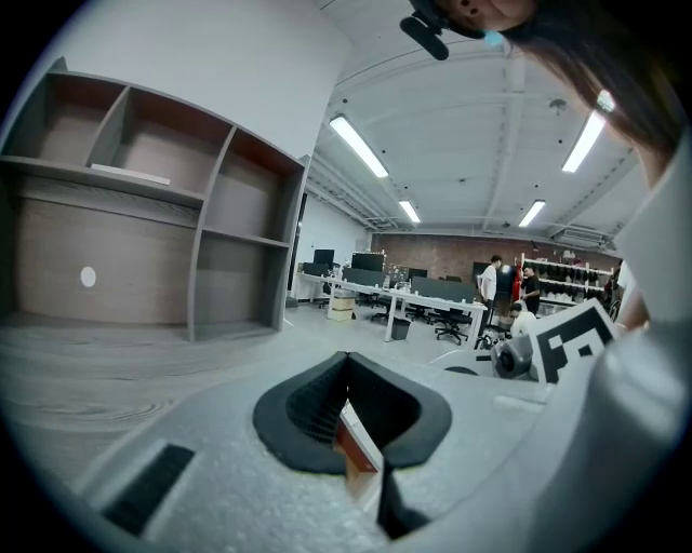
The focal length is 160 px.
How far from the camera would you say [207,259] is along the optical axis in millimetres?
393

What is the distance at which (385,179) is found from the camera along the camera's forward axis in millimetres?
2884

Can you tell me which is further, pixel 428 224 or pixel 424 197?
pixel 428 224

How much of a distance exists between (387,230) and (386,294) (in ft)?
11.146

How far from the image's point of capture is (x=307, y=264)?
3563 millimetres

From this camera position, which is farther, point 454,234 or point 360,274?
point 454,234

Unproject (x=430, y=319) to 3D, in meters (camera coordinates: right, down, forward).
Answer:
(2.170, 1.192, 3.812)

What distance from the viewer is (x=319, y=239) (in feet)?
13.689

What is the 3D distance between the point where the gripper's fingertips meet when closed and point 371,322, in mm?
3314

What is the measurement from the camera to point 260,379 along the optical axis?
0.811ft

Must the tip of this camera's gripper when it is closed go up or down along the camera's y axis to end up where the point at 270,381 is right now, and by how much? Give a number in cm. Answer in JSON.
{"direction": "down", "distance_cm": 14.7}

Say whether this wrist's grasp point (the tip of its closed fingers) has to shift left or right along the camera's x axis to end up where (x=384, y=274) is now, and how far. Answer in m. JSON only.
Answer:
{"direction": "right", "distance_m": 0.577}

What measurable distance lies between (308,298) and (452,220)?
4.504 metres

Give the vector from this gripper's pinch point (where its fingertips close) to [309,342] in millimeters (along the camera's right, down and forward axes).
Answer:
(-114, 152, 338)

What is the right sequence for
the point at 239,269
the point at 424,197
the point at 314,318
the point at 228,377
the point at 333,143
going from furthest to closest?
1. the point at 424,197
2. the point at 314,318
3. the point at 333,143
4. the point at 239,269
5. the point at 228,377

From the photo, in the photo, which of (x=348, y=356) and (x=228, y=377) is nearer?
(x=348, y=356)

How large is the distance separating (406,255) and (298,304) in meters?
3.532

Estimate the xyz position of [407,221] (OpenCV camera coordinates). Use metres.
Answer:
(1.852, -1.548, 4.655)

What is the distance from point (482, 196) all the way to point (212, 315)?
4269 millimetres

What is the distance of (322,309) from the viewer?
3.721 m

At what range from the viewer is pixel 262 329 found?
0.465 meters

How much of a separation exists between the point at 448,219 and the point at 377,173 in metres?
2.993

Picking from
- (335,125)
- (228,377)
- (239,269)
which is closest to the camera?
(228,377)

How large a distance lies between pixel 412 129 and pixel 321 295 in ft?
13.479

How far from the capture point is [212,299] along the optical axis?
16.34 inches

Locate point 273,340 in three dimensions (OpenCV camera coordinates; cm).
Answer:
(-20.3, 19.0, 41.3)

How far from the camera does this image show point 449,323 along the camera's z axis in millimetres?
3095
